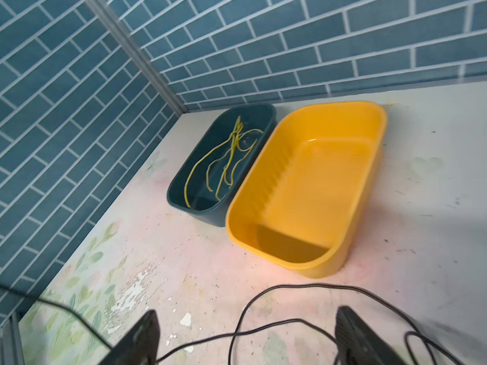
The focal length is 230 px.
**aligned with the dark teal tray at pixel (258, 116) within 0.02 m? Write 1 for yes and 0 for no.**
0

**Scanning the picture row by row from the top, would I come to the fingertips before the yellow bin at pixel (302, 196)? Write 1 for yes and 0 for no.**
0

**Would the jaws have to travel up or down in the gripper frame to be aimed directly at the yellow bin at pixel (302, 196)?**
down

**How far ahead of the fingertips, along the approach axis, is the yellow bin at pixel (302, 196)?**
about 0.257 m

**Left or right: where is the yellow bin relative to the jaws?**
right

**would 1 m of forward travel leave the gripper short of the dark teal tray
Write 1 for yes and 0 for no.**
0

